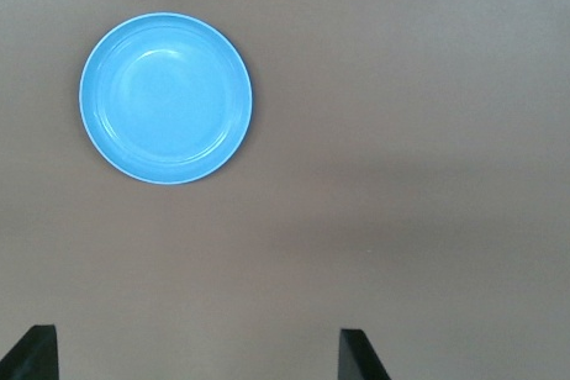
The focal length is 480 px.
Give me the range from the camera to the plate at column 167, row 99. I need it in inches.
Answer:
The plate at column 167, row 99 sits about 22.4 in away.
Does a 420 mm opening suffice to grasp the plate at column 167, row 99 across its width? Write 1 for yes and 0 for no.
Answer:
1
